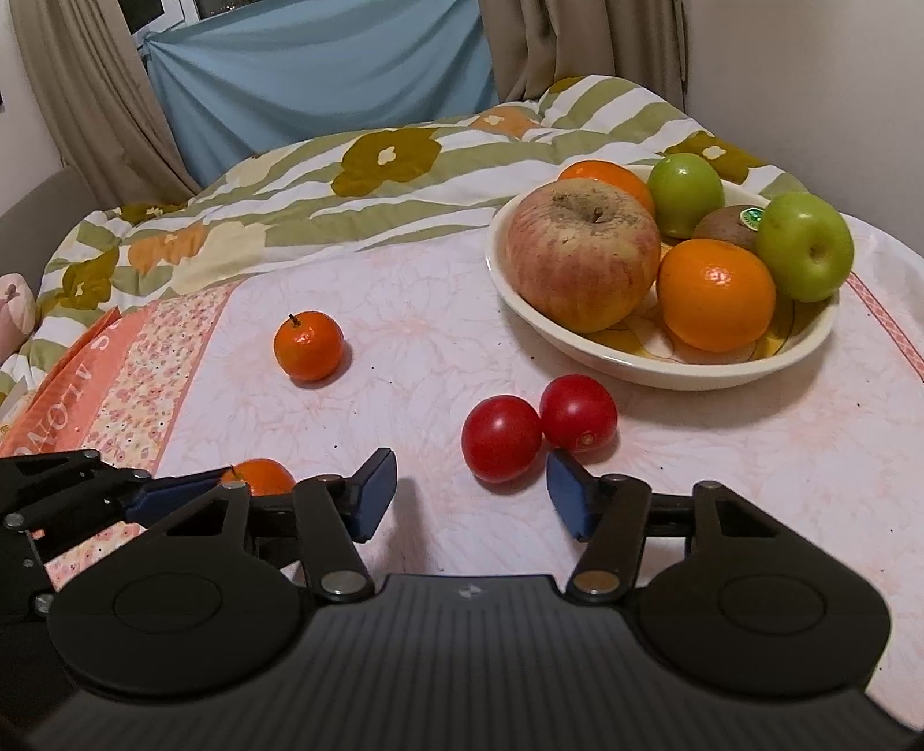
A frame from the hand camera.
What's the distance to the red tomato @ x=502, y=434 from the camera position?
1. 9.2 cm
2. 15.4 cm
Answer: 2
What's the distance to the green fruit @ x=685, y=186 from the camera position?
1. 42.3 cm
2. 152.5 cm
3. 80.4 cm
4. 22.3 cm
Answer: 4
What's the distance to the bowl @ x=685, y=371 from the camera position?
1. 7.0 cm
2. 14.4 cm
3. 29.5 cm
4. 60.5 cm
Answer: 2
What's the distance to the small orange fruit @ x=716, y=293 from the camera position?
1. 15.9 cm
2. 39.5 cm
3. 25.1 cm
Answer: 1
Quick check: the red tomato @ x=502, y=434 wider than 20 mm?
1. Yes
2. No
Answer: 1
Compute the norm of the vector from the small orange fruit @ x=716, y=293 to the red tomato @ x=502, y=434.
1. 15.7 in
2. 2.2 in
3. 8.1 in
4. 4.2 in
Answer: 4
